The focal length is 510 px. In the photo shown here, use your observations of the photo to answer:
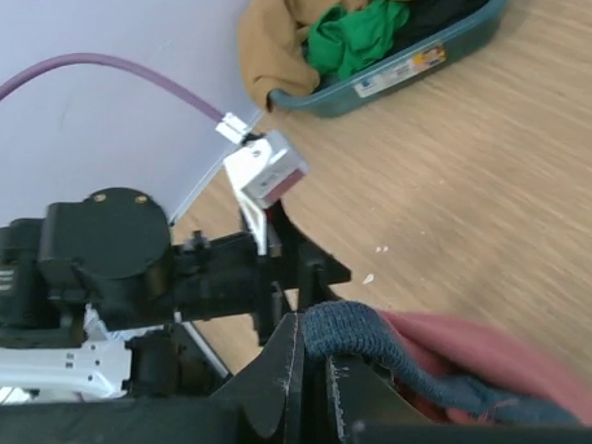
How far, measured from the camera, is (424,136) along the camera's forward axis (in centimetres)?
68.5

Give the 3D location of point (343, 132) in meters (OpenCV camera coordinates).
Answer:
(0.072, -0.131, 0.756)

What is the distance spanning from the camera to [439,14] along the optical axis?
0.657 meters

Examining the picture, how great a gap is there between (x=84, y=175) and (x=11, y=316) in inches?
20.21

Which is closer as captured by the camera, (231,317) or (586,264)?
(586,264)

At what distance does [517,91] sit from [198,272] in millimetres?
495

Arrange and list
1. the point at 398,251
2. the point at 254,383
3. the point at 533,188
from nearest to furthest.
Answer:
the point at 254,383 → the point at 533,188 → the point at 398,251

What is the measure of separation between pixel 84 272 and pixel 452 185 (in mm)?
482

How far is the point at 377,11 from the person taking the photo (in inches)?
28.06

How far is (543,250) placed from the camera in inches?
21.79

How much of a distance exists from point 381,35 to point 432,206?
0.255m

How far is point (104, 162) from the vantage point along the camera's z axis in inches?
31.52

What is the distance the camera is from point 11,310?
31.9cm

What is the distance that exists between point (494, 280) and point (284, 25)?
0.464 meters

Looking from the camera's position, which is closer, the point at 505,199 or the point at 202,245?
the point at 202,245

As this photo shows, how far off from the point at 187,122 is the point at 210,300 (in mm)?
554

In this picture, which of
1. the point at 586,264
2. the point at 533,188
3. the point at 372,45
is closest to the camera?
the point at 586,264

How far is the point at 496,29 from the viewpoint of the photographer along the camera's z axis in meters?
0.680

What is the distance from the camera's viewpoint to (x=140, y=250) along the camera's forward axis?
0.932 feet

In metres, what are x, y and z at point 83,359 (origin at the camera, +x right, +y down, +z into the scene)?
(-0.236, 0.153, 0.565)

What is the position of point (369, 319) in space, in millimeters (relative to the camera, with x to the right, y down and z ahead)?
(18, 24, 121)

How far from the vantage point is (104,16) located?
68.9 centimetres
